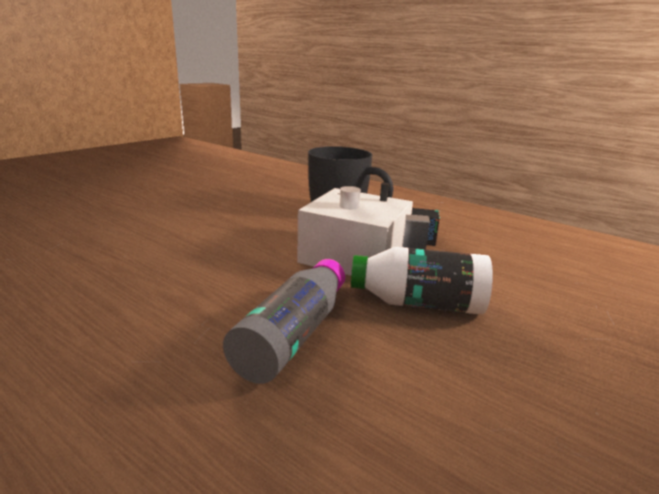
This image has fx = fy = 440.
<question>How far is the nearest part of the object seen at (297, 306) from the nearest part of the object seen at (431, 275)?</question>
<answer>6 mm</answer>
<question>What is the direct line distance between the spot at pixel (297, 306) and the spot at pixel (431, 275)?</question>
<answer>122 mm</answer>
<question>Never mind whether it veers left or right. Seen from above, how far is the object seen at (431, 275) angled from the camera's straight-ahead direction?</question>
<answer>83 degrees</answer>
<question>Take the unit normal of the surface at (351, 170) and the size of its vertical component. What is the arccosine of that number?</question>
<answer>89 degrees</answer>
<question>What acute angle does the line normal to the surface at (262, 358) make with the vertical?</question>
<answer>90 degrees</answer>
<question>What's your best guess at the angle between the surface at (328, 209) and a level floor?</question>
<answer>0 degrees</answer>
